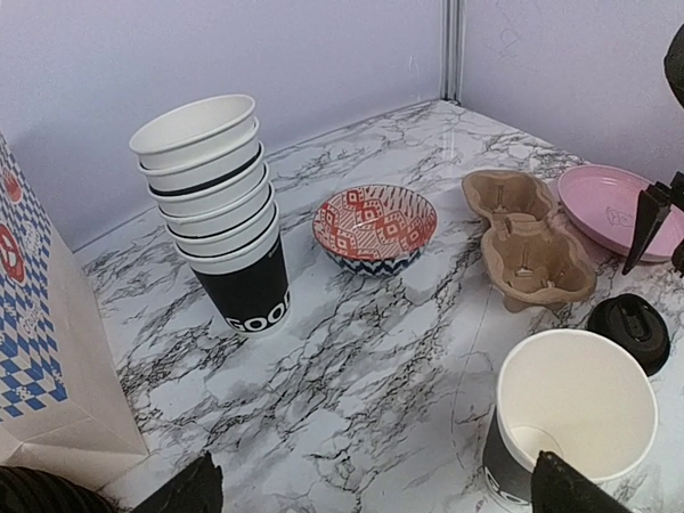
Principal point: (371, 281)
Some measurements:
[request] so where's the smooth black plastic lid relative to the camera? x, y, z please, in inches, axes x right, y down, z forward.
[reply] (9.3, 1.4, 11.9)
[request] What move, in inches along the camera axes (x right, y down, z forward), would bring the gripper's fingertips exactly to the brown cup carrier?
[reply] (6.7, -2.8, 10.9)
